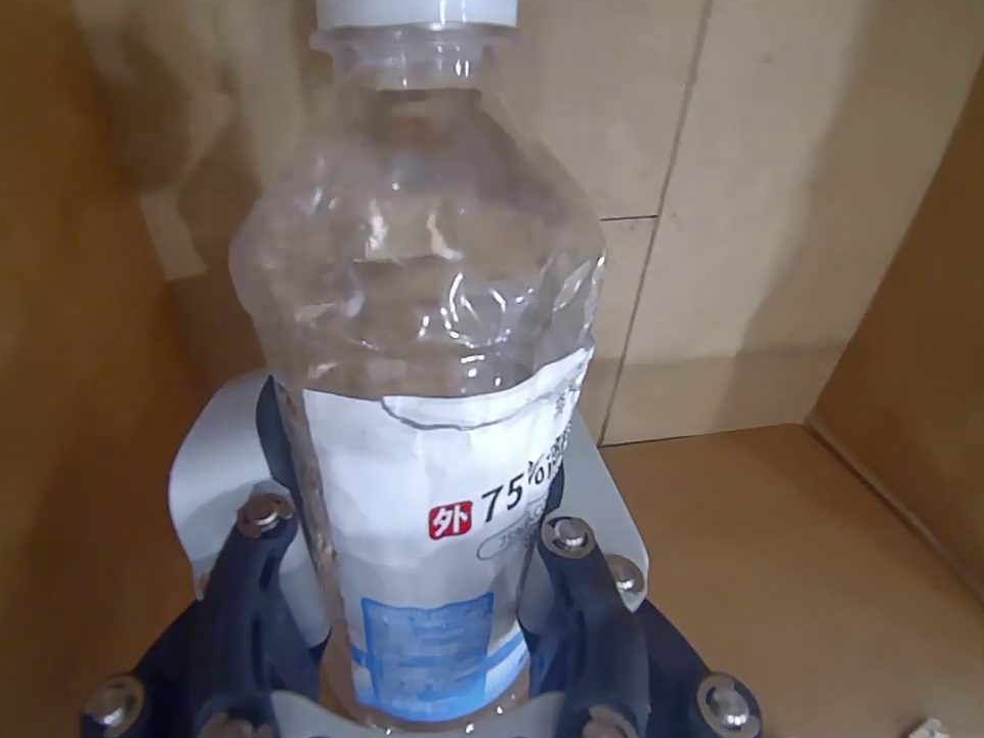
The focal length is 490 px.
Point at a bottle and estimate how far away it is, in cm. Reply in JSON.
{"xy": [416, 274], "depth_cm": 6.4}
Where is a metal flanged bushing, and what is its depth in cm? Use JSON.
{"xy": [261, 514], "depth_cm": 8.7}
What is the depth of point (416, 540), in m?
0.082
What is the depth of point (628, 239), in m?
0.179
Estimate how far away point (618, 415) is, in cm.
22.9
